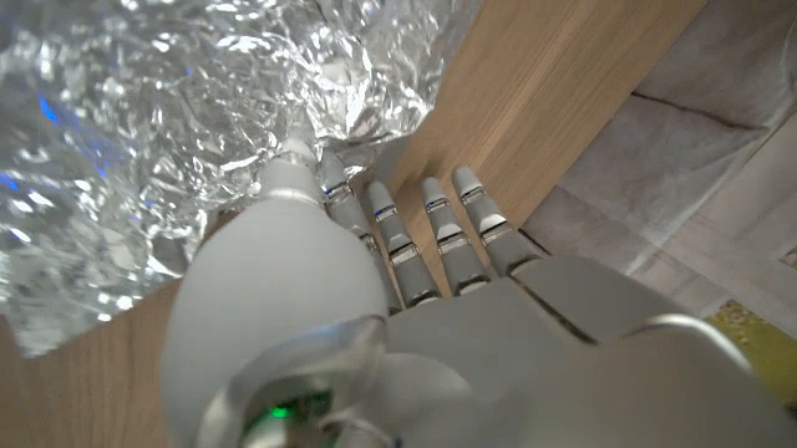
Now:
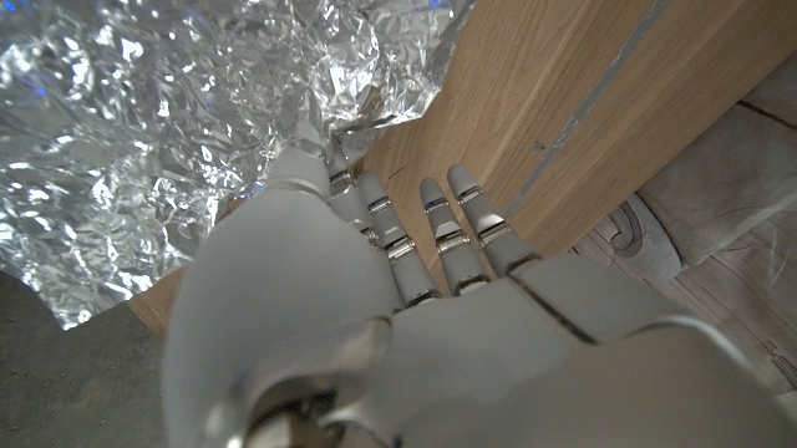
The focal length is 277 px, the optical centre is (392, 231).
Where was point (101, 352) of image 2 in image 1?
out of view
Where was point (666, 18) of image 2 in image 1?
[414, 155]
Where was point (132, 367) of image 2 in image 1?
out of view
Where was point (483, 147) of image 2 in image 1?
[171, 309]
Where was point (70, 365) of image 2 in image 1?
out of view
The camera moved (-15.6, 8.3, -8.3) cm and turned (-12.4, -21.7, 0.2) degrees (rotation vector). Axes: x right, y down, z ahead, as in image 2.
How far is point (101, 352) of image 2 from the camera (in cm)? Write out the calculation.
Same point in image 1: out of view, so can't triangulate
Estimated depth ≈ 63.7 cm
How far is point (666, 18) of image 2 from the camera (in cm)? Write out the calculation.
Same point in image 1: (414, 155)
Lens distortion: small, but non-square pixels can throw off triangulation
Estimated depth ≈ 24.2 cm
